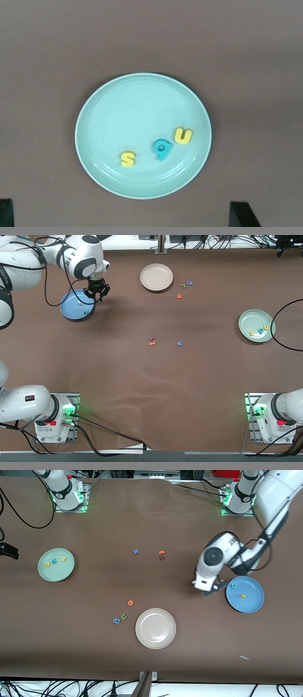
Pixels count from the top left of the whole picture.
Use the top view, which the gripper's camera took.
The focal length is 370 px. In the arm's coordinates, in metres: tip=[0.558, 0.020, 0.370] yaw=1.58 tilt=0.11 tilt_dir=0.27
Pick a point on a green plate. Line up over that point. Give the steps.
Green plate: at (119, 114)
Going straight down, the gripper lands at: (131, 60)
Gap right in the picture ≈ -0.020 m
Gap up in the picture ≈ -0.079 m
Picture right, in the arm's axes = (cos(yaw), sin(yaw)) = (cos(1.58), sin(1.58)) = (-0.009, 1.000)
Picture up, in the arm's axes = (-sin(yaw), cos(yaw)) = (-1.000, -0.009)
Move = gap right · picture right + gap up · picture up = -0.020 · (-0.009, 1.000) + (-0.079) · (-1.000, -0.009) = (0.079, -0.019) m
Goal = tip + move = (0.558, 0.020) + (0.079, -0.019) = (0.637, 0.001) m
Distance to move = √(0.079² + (-0.019)²) = 0.081 m
Lined up to begin with (within 0.02 m)? 0.081 ≥ 0.02, so no
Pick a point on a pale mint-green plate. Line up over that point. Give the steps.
Pale mint-green plate: at (119, 179)
Going straight down, the gripper lands at: (131, 60)
Gap right in the picture ≈ -0.023 m
Gap up in the picture ≈ -0.183 m
Picture right, in the arm's axes = (cos(yaw), sin(yaw)) = (cos(1.58), sin(1.58)) = (-0.009, 1.000)
Picture up, in the arm's axes = (-sin(yaw), cos(yaw)) = (-1.000, -0.009)
Move = gap right · picture right + gap up · picture up = -0.023 · (-0.009, 1.000) + (-0.183) · (-1.000, -0.009) = (0.183, -0.021) m
Goal = tip + move = (0.558, 0.020) + (0.183, -0.021) = (0.741, -0.001) m
Distance to move = √(0.183² + (-0.021)²) = 0.184 m
Lined up to begin with (within 0.02 m)? 0.184 ≥ 0.02, so no
